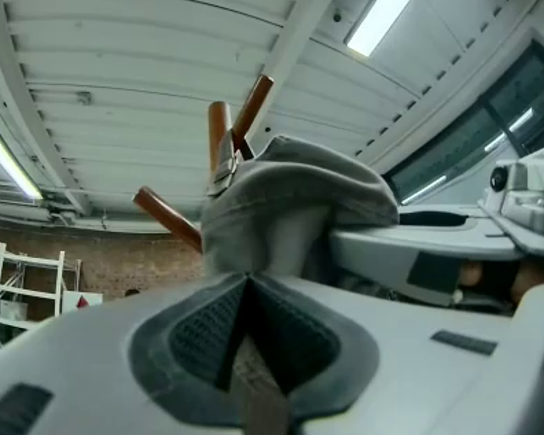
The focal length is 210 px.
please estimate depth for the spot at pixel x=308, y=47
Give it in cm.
roughly 105.7 centimeters
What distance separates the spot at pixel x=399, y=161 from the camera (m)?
roughly 2.314 meters
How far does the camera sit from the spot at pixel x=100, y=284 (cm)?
roughly 221.2 centimeters
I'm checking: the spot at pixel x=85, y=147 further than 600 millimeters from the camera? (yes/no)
yes
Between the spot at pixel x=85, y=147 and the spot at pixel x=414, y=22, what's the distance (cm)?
roughly 292.1 centimeters
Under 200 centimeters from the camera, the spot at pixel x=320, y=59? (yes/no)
yes
